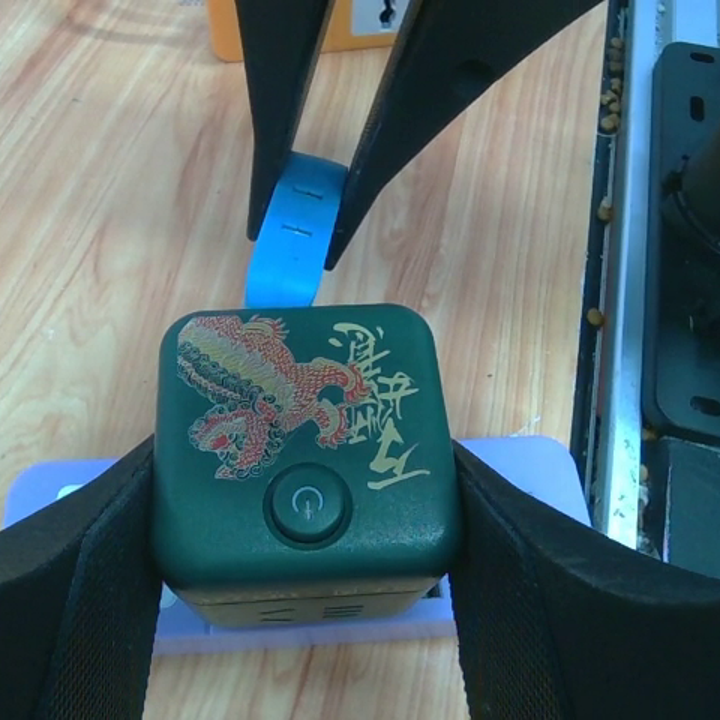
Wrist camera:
<question>If a line-scan sensor read this frame column by column starting from the left edge, which would it capture first, the purple power strip or the dark green cube plug?</question>
<answer>The dark green cube plug</answer>
<question>If a function returns true when its first argument is nearer the camera, does `check(the purple power strip, the dark green cube plug)` return true?</question>
<answer>No</answer>
<question>If the purple power strip were knocked straight sideways toward the closer of the photo's left and right edges, which edge would it head for, right or left?</question>
<answer>Right</answer>
<question>If a photographer sorted just the dark green cube plug and the purple power strip into near and far layers, would the dark green cube plug go in the background or the foreground?</question>
<answer>The foreground</answer>
